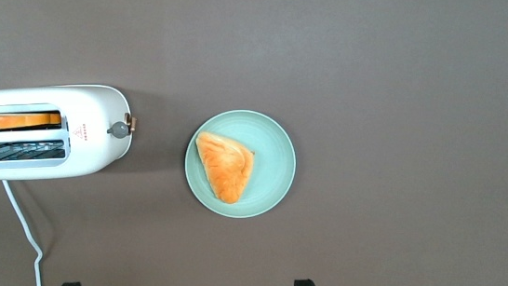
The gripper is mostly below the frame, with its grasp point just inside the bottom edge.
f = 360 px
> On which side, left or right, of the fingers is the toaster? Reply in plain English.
Hmm, left.
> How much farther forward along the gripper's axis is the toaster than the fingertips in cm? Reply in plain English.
Roughly 35.6 cm ahead of the tips.
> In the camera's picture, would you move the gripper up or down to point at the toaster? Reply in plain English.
Direction: up.
